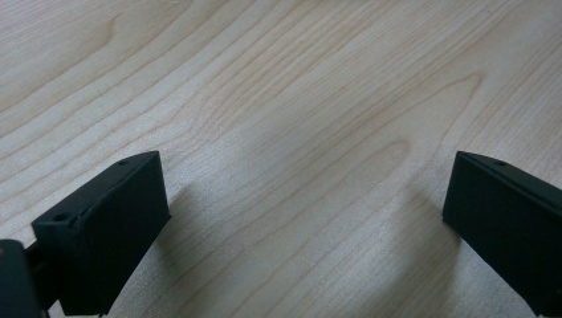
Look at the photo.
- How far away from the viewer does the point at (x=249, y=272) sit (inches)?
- roughly 3.5 in
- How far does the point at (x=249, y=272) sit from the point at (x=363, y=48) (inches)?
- roughly 4.0 in
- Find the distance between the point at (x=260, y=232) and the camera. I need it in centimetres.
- roughly 9.3 cm
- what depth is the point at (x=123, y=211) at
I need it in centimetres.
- roughly 6.5 cm
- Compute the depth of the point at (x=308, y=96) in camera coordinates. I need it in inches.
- roughly 4.5 in
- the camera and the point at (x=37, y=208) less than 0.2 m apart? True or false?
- true
